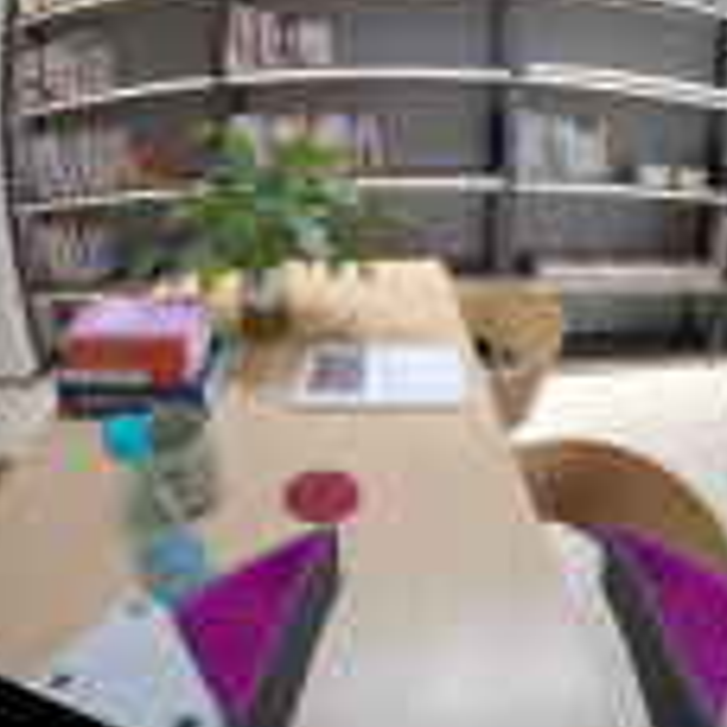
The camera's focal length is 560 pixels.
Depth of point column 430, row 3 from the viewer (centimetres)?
193.0

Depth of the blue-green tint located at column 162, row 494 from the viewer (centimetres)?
37.2

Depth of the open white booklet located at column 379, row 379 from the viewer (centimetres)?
82.4

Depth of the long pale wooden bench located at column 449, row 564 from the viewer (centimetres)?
52.6

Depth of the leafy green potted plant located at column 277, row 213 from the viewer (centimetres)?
79.8

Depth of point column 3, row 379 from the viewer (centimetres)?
233.8

